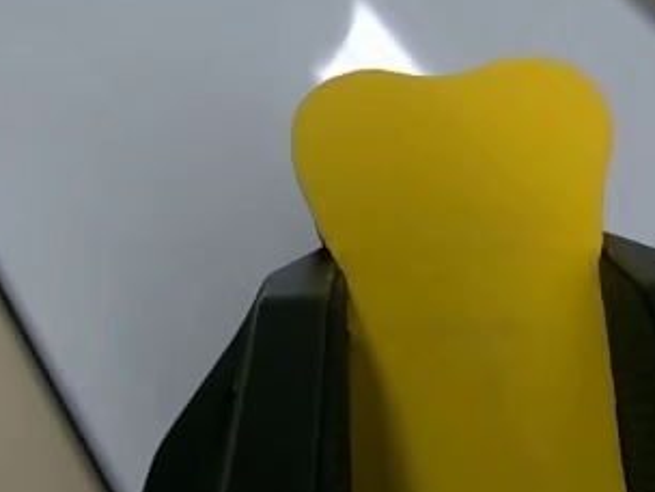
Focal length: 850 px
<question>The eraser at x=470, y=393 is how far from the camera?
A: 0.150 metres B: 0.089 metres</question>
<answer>B</answer>
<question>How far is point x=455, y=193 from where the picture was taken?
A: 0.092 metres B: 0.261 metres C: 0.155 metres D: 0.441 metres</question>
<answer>A</answer>
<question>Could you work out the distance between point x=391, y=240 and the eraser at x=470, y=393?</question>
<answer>0.018 metres</answer>
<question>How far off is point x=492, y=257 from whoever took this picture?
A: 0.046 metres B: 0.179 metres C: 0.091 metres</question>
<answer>C</answer>
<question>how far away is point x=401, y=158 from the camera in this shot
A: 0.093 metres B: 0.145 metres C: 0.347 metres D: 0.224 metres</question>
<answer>A</answer>
